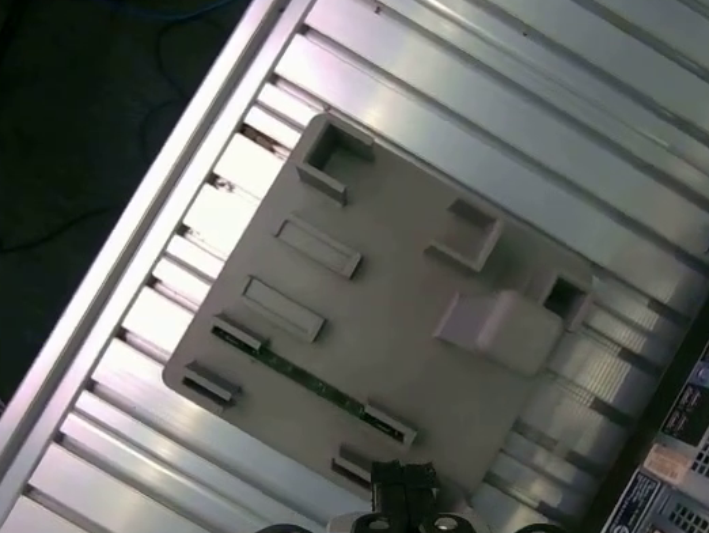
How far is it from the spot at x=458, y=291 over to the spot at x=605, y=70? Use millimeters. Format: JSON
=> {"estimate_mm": 186}
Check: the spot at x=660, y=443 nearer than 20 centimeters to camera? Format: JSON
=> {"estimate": false}
